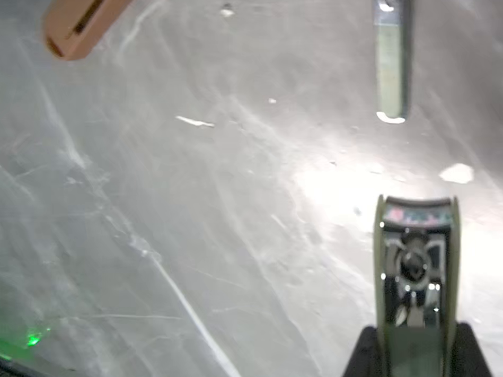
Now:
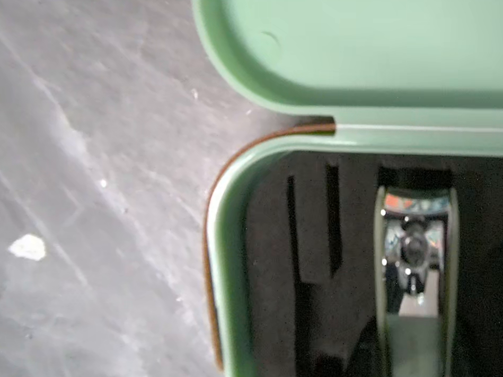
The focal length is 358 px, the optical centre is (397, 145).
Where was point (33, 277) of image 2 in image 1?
[456, 196]
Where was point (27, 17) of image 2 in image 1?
out of view
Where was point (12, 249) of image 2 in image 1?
[443, 175]
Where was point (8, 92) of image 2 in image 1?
[470, 55]
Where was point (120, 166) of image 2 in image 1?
out of view
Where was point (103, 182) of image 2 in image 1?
out of view
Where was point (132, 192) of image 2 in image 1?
out of view
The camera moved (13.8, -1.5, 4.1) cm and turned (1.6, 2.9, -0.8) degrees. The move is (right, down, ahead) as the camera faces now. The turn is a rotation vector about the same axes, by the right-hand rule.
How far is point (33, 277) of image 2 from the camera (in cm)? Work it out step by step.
In image 1: (456, 196)
Lens distortion: small, but non-square pixels can throw off triangulation
Estimated depth ≈ 11.8 cm
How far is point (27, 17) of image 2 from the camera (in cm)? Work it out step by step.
In image 1: out of view, so can't triangulate
Estimated depth ≈ 10.1 cm
